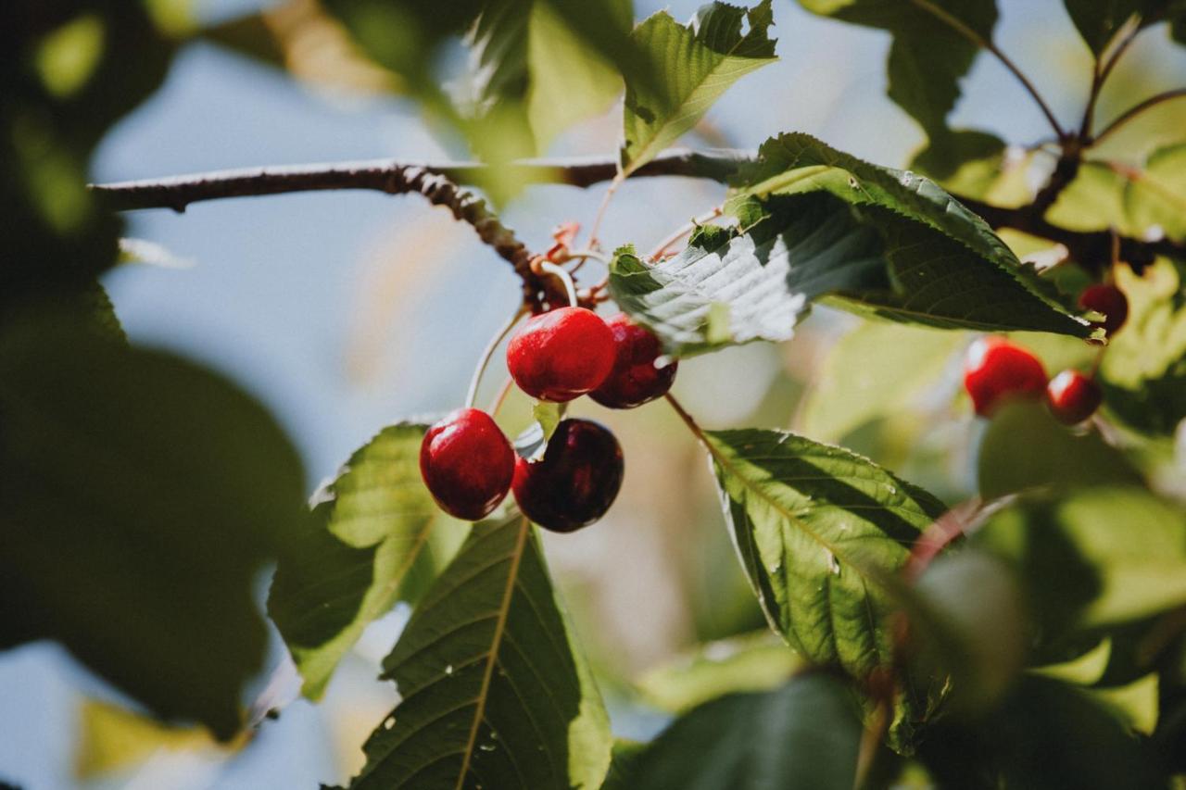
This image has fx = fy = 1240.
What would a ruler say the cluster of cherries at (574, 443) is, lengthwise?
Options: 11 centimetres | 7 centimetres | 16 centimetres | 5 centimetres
5 centimetres
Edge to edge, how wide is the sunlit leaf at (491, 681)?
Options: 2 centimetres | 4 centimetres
4 centimetres
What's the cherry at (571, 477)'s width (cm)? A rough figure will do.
2 centimetres
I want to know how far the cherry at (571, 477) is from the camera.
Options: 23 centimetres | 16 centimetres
23 centimetres
